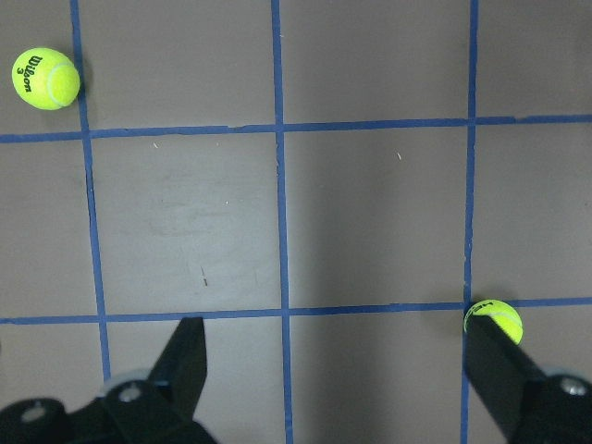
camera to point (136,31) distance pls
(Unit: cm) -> 51.7 centimeters.
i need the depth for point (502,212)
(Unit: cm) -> 55.3 centimeters.
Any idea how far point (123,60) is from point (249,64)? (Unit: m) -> 0.152 meters.
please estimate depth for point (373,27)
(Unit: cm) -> 52.1 centimeters.
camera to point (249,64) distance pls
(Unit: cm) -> 52.4 centimeters.
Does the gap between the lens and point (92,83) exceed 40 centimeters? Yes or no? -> Yes.
